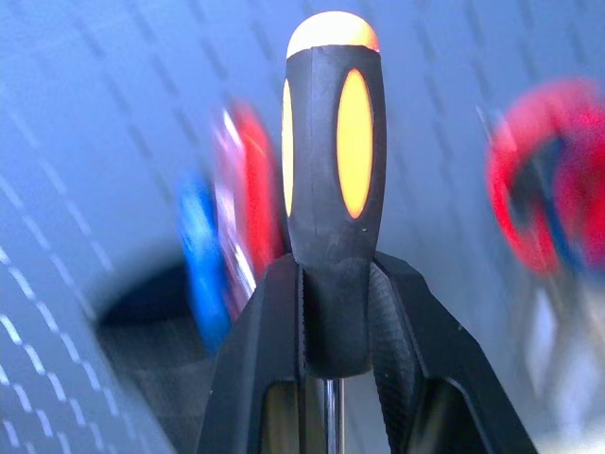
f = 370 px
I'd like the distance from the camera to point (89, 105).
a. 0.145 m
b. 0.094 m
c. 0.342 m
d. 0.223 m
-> d.
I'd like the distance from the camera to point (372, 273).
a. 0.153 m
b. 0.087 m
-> b.
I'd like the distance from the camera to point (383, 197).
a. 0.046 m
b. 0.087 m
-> b.
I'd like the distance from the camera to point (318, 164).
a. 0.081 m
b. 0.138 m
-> a.
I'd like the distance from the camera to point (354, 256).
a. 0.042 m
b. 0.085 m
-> b.
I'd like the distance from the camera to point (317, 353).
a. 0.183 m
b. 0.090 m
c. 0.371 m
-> b.
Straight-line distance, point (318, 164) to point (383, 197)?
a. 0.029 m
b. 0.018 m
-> b.
